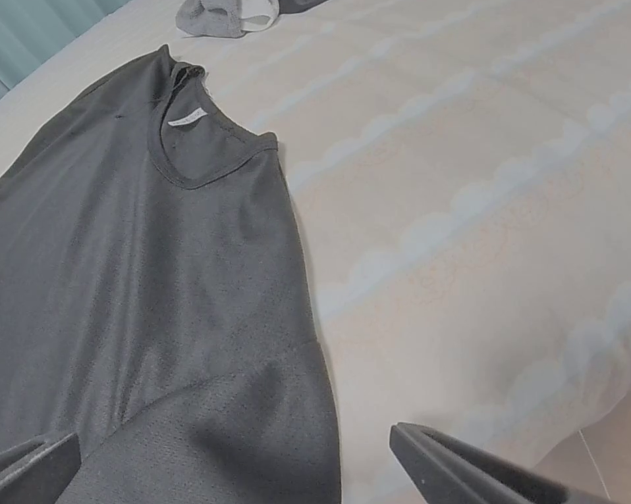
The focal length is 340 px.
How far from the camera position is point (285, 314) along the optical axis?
143mm

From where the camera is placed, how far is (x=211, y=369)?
0.443 ft

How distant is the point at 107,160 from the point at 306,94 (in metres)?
0.185

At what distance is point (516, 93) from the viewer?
19.0 centimetres

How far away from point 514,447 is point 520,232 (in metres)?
0.084

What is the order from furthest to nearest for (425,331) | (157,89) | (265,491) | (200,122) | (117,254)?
(157,89)
(200,122)
(117,254)
(425,331)
(265,491)

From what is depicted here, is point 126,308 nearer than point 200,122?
Yes

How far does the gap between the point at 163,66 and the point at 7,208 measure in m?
0.252

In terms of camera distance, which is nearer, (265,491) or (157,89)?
(265,491)

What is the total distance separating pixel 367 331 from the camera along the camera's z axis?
13.9 cm

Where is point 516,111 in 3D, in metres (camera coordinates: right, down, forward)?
(0.117, -0.078, 0.182)

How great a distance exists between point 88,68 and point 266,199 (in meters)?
0.628

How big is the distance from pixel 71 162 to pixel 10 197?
11.8 centimetres

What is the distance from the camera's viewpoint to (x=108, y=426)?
0.128m

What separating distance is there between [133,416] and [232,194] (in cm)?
13.1

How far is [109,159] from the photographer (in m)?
0.265

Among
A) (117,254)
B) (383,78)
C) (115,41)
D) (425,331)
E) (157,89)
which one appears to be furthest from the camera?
(115,41)

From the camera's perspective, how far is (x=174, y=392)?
12.8 cm

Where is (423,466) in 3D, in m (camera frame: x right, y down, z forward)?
(0.030, 0.054, 0.080)

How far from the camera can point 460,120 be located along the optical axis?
18.8cm

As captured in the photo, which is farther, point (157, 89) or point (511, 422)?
point (157, 89)

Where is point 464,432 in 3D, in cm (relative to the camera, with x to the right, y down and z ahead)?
(5.6, 6.3, 11.3)

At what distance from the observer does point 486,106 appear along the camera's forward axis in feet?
0.622
